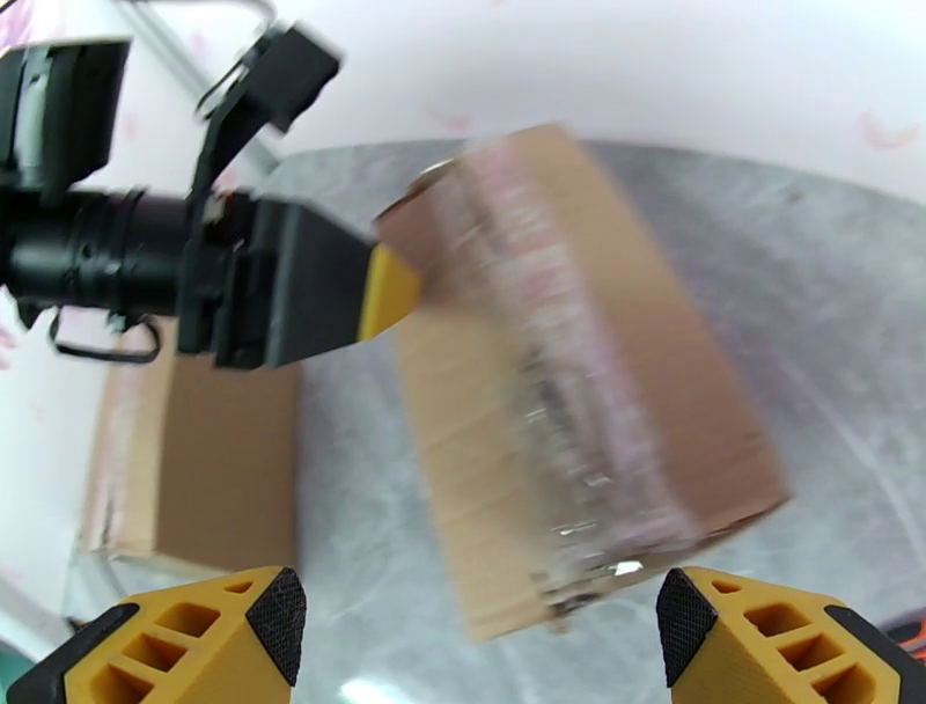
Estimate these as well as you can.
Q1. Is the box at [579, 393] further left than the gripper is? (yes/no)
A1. no

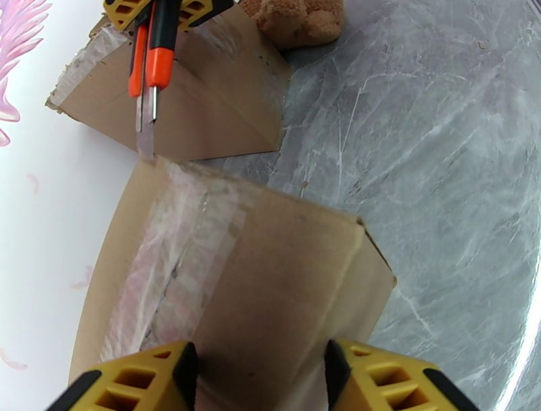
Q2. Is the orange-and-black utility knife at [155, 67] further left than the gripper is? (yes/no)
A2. yes

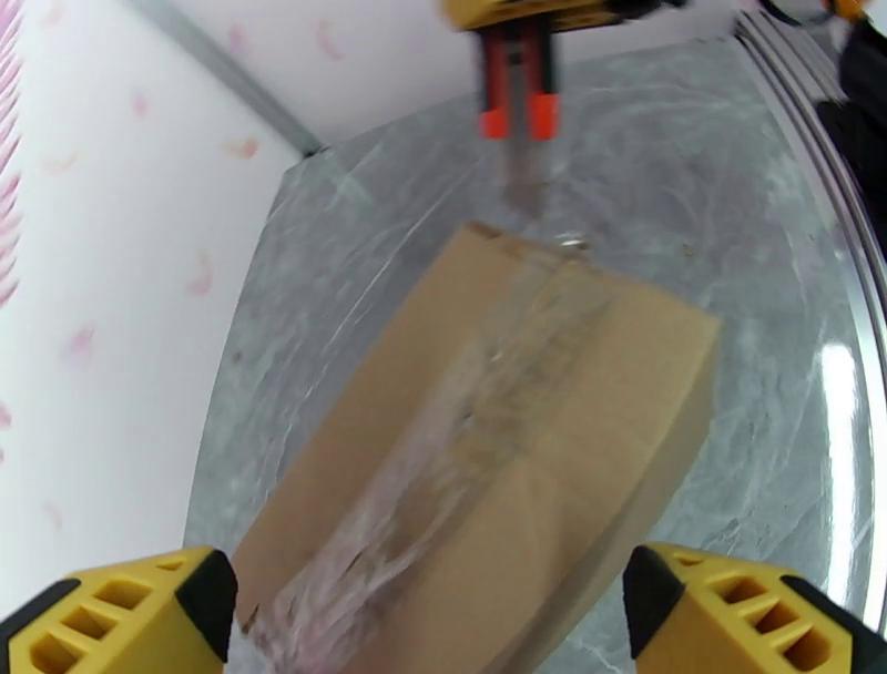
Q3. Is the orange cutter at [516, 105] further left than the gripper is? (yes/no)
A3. no

